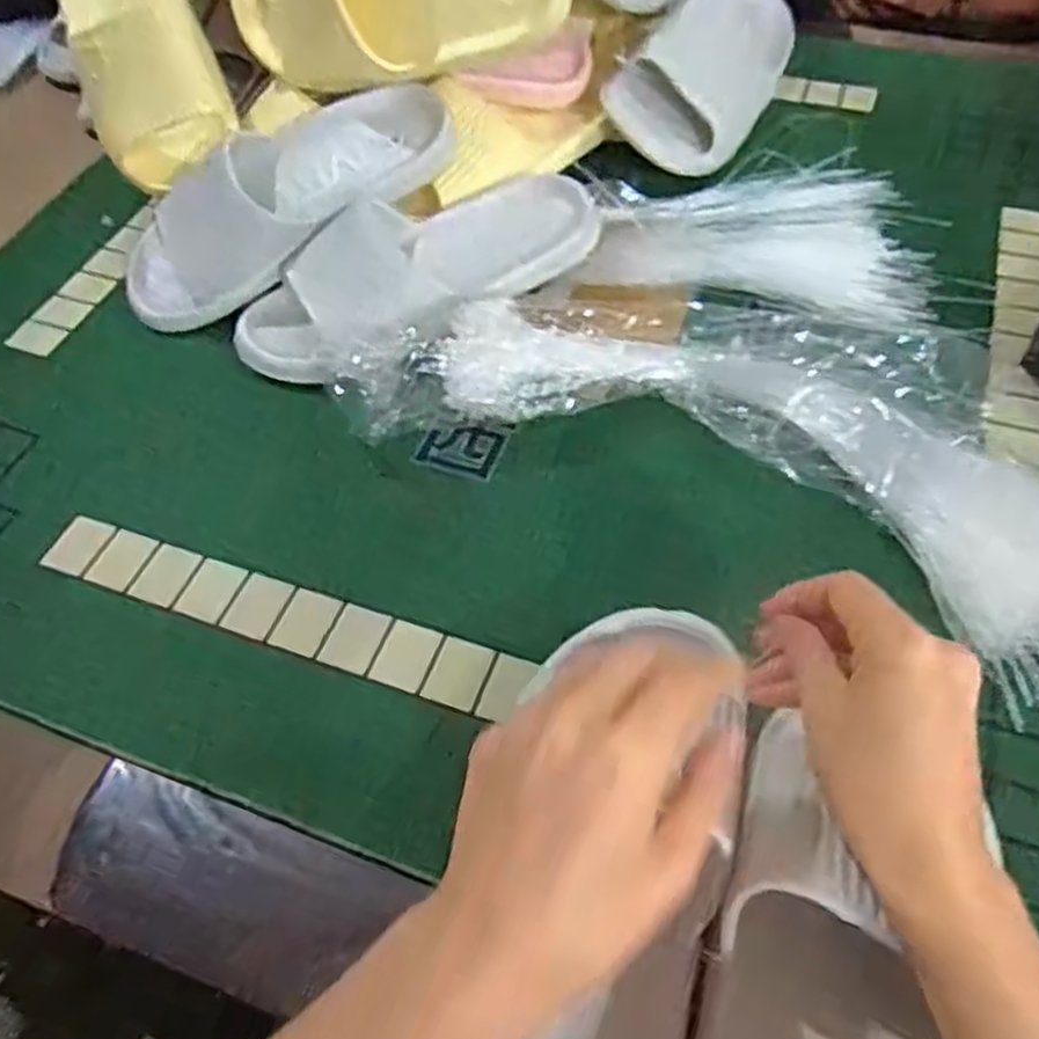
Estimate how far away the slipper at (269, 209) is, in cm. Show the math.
Opposite edges: (127, 300), (434, 93)
Real span across the view ≈ 26.5 cm
Span in pixels = sqrt((434 - 127)^2 + (300 - 93)^2) = 370 px
Focal length ≈ 870 px
Depth = focal length * real span / span in pixels = 870 * 26.5 / 370 = 62.3 cm
